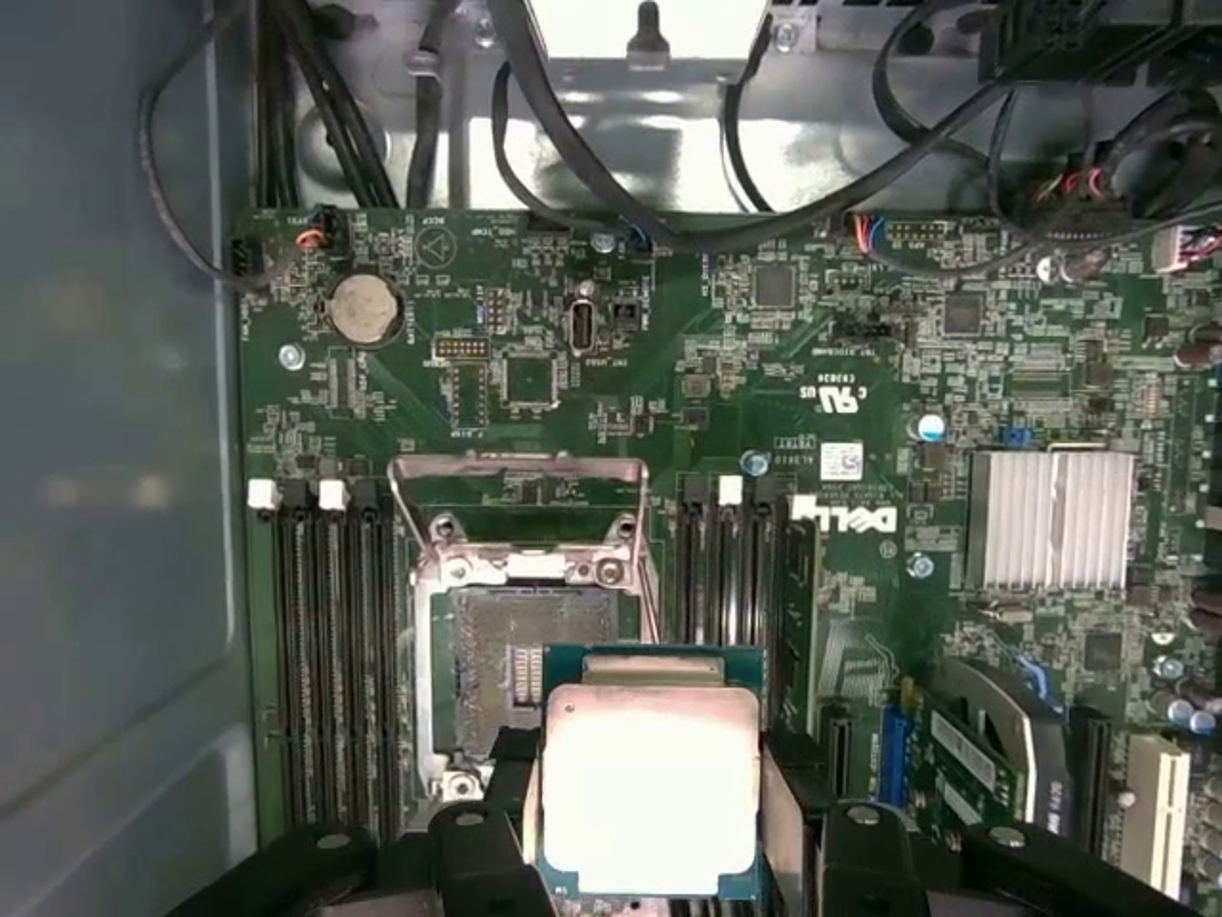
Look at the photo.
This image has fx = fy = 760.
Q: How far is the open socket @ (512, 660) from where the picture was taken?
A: About 237 mm.
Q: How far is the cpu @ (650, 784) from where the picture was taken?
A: About 145 mm.
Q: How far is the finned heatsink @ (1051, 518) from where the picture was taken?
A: About 231 mm.
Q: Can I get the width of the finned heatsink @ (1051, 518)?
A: About 49 mm.
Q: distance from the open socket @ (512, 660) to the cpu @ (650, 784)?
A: About 100 mm.
